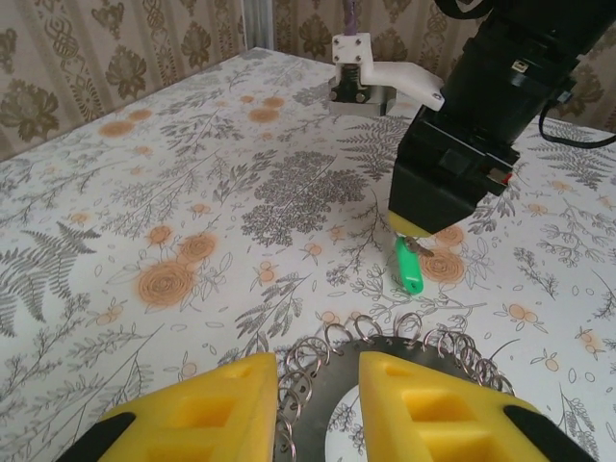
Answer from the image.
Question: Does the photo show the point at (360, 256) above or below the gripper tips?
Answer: above

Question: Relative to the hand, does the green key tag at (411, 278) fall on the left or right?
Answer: right

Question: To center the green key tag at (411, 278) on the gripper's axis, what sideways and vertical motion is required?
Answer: right 7.4cm / down 8.5cm

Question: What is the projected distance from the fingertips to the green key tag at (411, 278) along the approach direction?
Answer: about 17.3cm

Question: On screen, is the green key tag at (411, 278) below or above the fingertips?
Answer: above

